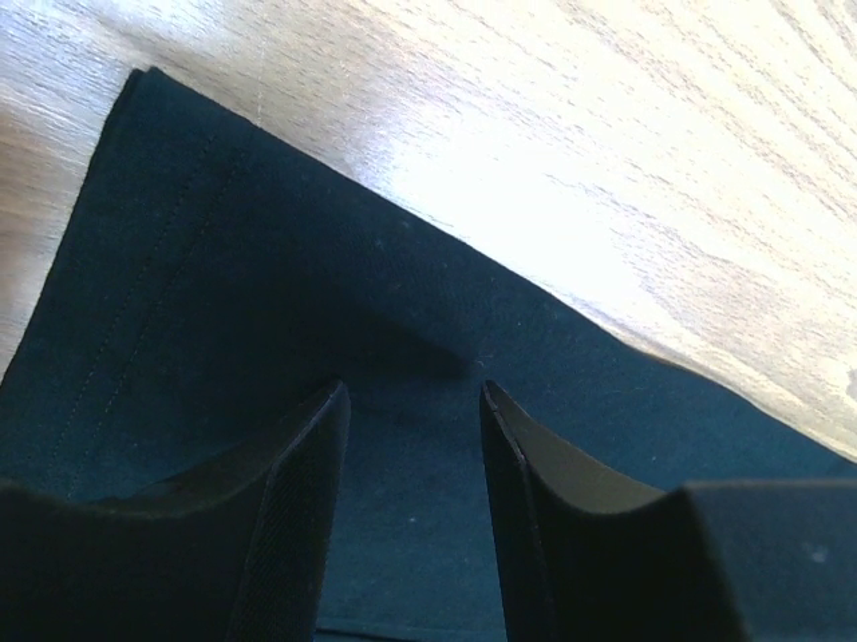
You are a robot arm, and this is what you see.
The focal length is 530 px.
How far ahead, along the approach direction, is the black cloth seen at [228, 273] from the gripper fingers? 1.2 centimetres.
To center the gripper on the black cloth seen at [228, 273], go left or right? Left.
